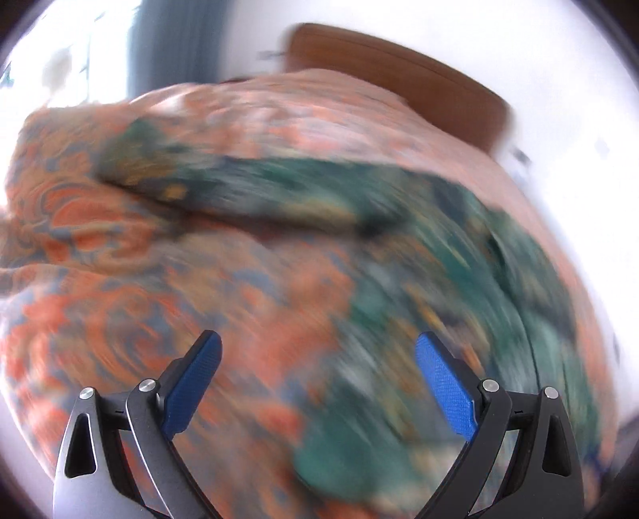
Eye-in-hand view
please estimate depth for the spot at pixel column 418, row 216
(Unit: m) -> 0.347 m.
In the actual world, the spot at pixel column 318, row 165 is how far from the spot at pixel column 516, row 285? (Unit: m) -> 0.370 m.
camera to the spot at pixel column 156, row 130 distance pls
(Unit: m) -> 0.248 m.
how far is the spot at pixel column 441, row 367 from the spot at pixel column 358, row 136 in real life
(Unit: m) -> 0.637 m.
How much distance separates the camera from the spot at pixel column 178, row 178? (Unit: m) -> 0.237 m.
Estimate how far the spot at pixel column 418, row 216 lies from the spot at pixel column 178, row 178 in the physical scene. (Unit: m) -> 0.333 m.
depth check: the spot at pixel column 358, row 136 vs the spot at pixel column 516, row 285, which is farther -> The spot at pixel column 358, row 136.
